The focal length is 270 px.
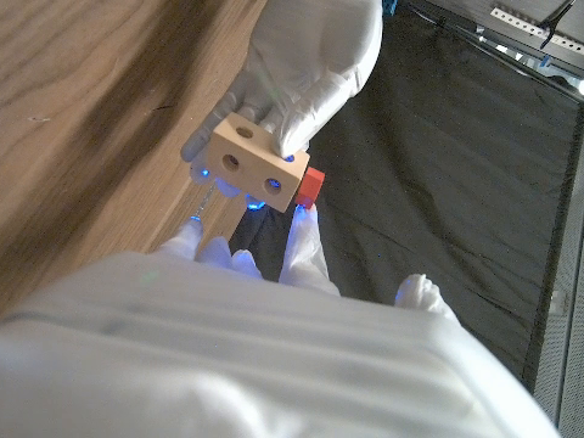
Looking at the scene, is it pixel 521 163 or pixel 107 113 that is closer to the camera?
pixel 107 113

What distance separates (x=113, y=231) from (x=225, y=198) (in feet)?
0.91

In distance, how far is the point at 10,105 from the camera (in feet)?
0.48

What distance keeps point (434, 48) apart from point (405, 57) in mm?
115

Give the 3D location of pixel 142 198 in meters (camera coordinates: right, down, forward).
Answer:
(-0.163, -0.020, 0.290)

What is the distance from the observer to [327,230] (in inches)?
28.82

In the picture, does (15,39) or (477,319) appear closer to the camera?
(15,39)

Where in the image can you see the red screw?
(308, 186)

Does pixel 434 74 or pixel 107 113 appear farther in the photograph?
pixel 434 74

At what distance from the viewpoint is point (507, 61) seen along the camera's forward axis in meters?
0.97

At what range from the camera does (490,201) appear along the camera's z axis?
2.665 ft

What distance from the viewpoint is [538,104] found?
0.93 meters

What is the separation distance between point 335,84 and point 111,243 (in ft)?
0.84

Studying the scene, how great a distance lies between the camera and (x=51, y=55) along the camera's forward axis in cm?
15.7

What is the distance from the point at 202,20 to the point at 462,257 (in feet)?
2.58

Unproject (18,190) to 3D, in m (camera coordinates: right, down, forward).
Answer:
(-0.176, -0.017, 0.168)

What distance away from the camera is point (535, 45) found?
1.70 meters

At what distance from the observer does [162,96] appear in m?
0.26
